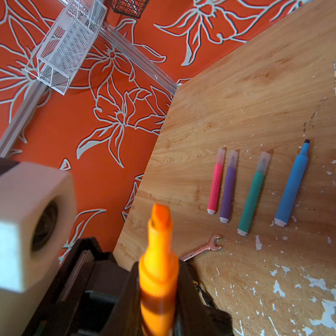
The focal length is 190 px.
Give me the side offset to the small silver wrench @ 201,249, measured from the fingertips. -> 3.2 inches right
Give me the side offset to the blue pen @ 292,184, measured from the fingertips. -> 7.4 inches right
Give me the side offset to the purple pen @ 228,186, measured from the fingertips. -> 5.2 inches right
Give me the side offset to the green pen @ 252,195, measured from the fingertips. -> 6.0 inches right
What's the remaining forward stroke to the green pen @ 252,195? -> 7.2 inches
